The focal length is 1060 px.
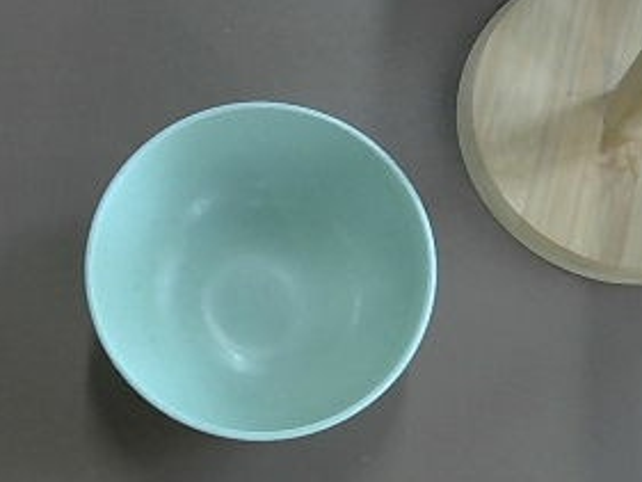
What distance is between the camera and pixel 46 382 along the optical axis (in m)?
0.446

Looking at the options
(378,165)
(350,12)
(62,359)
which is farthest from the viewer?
(350,12)

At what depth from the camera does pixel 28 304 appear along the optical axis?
45.5 centimetres

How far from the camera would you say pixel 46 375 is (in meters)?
0.447

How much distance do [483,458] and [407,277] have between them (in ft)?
0.290

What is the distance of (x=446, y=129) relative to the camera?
1.585 feet

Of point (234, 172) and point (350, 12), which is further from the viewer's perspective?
point (350, 12)

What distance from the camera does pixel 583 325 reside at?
0.459 meters

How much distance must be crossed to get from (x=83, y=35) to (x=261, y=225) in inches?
5.08

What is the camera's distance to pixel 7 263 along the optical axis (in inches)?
18.11

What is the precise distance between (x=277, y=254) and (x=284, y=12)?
12.1 centimetres

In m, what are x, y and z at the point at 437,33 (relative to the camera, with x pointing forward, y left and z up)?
(0.496, -0.053, 0.095)

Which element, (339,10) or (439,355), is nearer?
(439,355)

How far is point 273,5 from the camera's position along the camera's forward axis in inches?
19.60

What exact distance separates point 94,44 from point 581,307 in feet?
0.817

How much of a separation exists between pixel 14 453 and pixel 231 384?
3.89 inches

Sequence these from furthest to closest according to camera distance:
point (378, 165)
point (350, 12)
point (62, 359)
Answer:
1. point (350, 12)
2. point (62, 359)
3. point (378, 165)

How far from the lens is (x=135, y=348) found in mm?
407

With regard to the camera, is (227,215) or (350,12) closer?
(227,215)

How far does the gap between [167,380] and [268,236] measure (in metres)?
0.079

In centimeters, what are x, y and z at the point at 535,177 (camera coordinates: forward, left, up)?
(46.6, -9.3, 2.7)

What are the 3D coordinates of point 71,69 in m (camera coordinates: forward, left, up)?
(0.486, 0.114, 0.078)

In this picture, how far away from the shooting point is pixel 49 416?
442mm
